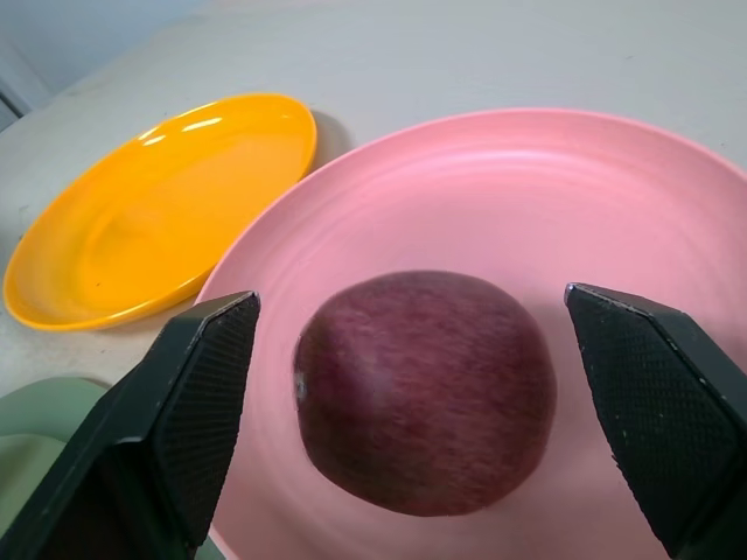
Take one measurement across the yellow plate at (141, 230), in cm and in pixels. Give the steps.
Actual size ≈ 18.9 cm
Opposite edges: (26, 323), (301, 103)
Apparent size = √((301 − 26)² + (323 − 103)²) = 352 px
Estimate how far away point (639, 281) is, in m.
0.151
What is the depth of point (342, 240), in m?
0.209
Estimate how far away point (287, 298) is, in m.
0.196
